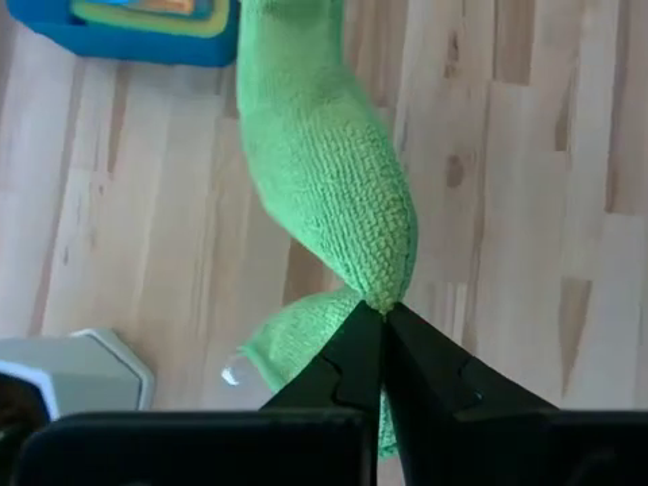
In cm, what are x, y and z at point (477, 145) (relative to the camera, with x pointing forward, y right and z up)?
(43.1, 15.4, 9.8)

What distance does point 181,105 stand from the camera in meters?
0.440

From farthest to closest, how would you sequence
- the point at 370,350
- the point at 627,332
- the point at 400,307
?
the point at 627,332
the point at 400,307
the point at 370,350

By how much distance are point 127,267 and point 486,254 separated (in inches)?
13.72

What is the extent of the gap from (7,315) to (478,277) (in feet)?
1.483

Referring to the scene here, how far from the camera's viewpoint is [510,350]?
415 mm

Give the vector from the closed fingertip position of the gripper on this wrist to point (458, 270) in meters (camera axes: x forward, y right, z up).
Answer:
(0.313, 0.116, -0.007)

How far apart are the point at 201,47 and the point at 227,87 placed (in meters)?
0.045

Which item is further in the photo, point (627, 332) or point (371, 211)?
point (627, 332)

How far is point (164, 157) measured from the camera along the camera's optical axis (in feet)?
1.431

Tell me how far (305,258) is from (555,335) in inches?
10.08

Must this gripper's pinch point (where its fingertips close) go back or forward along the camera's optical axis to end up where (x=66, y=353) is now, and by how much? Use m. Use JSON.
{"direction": "forward", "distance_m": 0.233}

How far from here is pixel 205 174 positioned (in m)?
0.434

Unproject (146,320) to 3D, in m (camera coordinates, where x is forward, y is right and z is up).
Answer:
(0.424, -0.168, -0.074)

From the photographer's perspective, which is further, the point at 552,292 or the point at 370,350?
the point at 552,292

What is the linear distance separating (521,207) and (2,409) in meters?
0.453

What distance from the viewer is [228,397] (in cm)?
41.7

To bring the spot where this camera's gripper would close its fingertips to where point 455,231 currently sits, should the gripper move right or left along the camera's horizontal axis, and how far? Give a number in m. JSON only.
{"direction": "right", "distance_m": 0.114}

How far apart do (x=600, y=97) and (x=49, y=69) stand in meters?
0.555

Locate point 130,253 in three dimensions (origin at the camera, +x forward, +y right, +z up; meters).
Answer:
(0.429, -0.185, -0.010)

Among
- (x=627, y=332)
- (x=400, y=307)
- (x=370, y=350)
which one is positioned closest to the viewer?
(x=370, y=350)

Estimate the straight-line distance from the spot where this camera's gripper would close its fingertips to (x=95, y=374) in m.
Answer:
0.299

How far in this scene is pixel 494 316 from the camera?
0.418 metres

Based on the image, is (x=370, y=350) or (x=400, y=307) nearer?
(x=370, y=350)

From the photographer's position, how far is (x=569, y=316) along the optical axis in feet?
1.364

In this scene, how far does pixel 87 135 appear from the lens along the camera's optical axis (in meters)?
0.439

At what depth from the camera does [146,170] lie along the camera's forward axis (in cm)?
43.5
